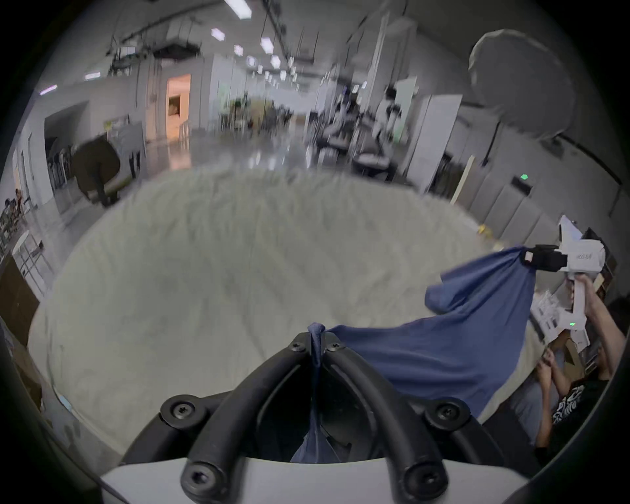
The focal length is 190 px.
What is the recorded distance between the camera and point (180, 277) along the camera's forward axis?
0.322 meters

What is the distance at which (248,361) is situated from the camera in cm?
24.1

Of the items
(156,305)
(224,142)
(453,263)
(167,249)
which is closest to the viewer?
(156,305)

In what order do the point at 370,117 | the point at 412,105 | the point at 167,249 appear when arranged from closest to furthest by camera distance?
1. the point at 167,249
2. the point at 370,117
3. the point at 412,105

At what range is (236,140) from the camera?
4.176 m

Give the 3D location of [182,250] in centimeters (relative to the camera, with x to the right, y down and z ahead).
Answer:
(-31.6, -0.5, 37.4)

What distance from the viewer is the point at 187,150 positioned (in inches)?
126.79

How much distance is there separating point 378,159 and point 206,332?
306.0 cm

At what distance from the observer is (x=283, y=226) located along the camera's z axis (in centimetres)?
50.7

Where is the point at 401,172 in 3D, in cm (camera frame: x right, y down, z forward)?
(180.1, -169.7, 343.6)

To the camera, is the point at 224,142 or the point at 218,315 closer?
the point at 218,315

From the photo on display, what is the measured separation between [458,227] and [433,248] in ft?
1.364

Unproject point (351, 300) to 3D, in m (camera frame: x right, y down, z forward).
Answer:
(0.073, 0.094, 0.361)

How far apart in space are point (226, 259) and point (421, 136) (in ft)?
12.373

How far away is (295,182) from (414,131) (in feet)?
11.689

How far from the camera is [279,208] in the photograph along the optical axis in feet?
1.887

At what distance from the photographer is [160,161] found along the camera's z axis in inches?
102.95

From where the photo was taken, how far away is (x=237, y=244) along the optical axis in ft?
1.389

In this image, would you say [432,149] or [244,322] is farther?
[432,149]

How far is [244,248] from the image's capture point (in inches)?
16.39

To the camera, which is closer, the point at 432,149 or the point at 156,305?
the point at 156,305

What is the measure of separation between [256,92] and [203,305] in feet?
23.416

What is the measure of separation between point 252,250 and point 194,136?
6.597 metres
